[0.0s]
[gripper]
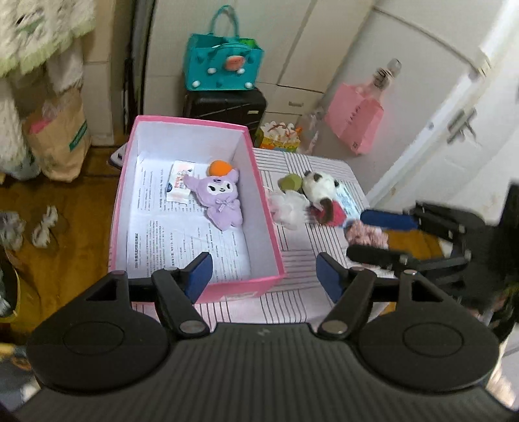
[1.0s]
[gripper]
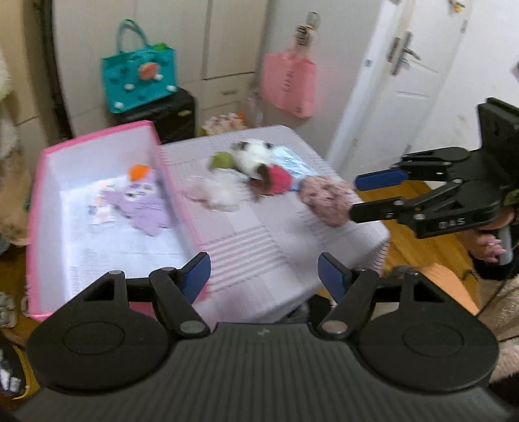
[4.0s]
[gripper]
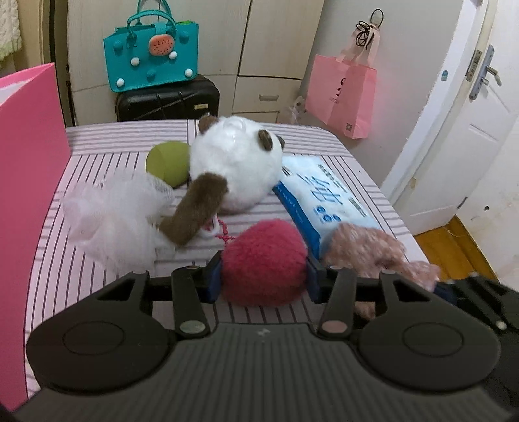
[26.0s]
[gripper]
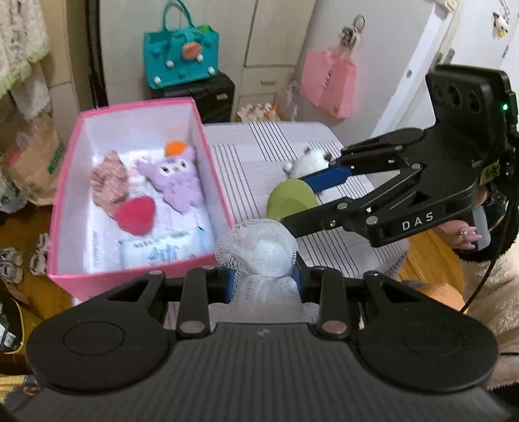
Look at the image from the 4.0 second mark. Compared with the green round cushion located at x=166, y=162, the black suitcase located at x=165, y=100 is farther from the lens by 473 mm.
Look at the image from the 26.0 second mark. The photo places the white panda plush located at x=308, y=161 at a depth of 406 mm.
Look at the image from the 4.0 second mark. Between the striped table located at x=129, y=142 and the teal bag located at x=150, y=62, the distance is 526 mm.
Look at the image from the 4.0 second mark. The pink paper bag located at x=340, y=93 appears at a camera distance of 777 mm.
